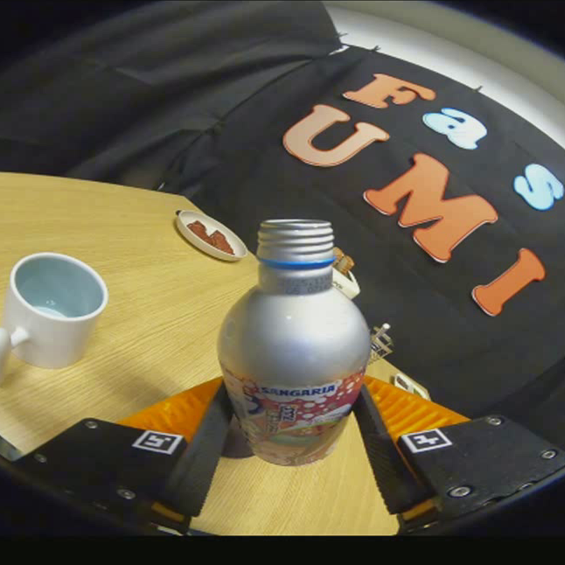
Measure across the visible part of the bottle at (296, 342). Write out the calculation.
Real size ~ 6.3 cm
Edge pixels: (218, 342), (369, 342)
Size in pixels = 369 - 218 = 151 px
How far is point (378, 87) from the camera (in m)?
0.86
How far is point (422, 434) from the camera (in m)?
0.07
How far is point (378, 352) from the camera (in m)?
0.73
